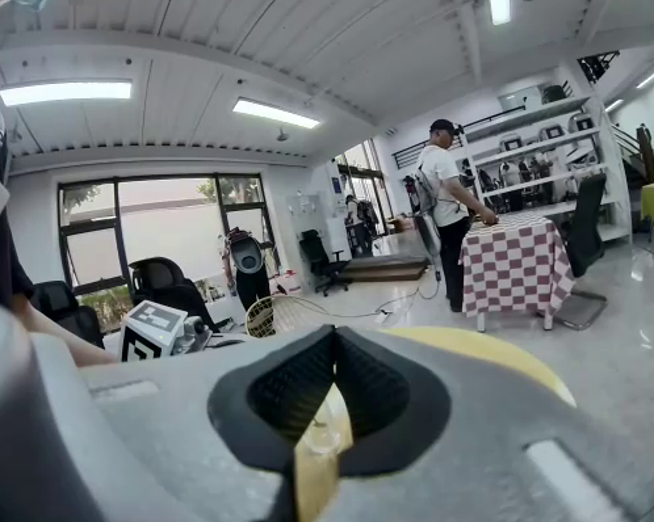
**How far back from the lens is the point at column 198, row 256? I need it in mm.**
3161 millimeters

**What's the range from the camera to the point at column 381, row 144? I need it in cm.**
530.8 centimeters

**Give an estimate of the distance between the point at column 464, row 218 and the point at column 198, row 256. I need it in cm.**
383.4 centimeters

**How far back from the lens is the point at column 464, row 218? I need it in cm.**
146.3 centimeters

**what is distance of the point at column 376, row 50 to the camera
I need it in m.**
1.522 meters

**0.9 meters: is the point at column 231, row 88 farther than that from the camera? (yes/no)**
yes

